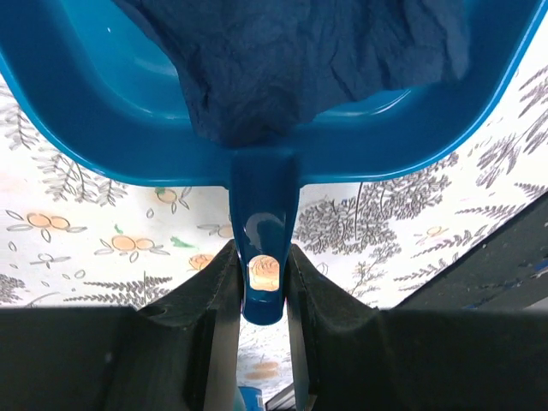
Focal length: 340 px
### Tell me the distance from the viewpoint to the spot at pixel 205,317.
Roughly 67 mm.

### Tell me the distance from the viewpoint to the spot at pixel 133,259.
Roughly 175 mm.

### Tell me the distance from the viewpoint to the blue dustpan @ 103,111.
Roughly 98 mm.

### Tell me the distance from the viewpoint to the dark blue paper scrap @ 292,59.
Roughly 90 mm.

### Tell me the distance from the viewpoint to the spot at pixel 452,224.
Roughly 178 mm.

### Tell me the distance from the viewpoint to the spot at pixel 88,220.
Roughly 148 mm.

